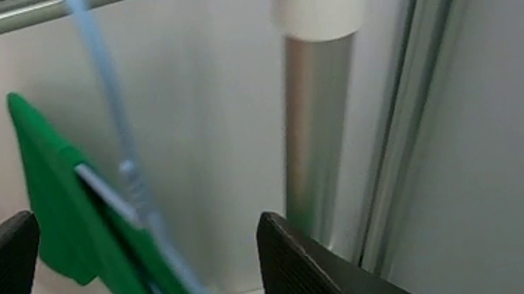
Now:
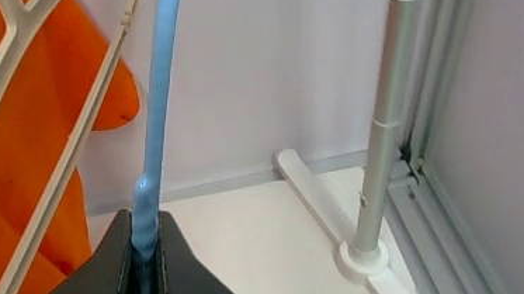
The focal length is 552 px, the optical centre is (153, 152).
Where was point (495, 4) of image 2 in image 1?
[457, 158]
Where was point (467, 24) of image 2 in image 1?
[423, 166]
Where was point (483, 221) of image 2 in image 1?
out of view
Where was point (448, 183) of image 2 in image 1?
out of view
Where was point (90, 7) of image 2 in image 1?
out of view
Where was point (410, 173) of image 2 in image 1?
out of view
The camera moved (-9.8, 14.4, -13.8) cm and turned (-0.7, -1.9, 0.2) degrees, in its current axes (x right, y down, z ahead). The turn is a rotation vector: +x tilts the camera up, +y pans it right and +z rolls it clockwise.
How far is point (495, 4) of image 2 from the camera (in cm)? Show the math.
Same point in image 1: (457, 158)
Lens distortion: small
Without the rotation = (457, 158) rotated by (0.7, 1.9, -0.2) degrees = (481, 150)
Disparity in y = 150 - 4 = 146 px
Pixels from centre = 150 - 152 = -2 px
Depth = (focal length * move down - pixels from centre * move ahead) / disparity = (552 * 14.4 - (-2) * (-13.8)) / 146 = (7948.8 - 27.6) / 146 = 7921.2 / 146 = 54.3 cm
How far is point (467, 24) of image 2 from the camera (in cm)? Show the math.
Same point in image 1: (423, 166)
Lens distortion: small
Without the rotation = (423, 166) rotated by (0.7, 1.9, -0.2) degrees = (446, 158)
Disparity in y = 158 - 24 = 134 px
Pixels from centre = 158 - 152 = 6 px
Depth = (focal length * move down - pixels from centre * move ahead) / disparity = (552 * 14.4 - 6 * (-13.8)) / 134 = (7948.8 - (-82.8)) / 134 = 8031.6 / 134 = 59.9 cm
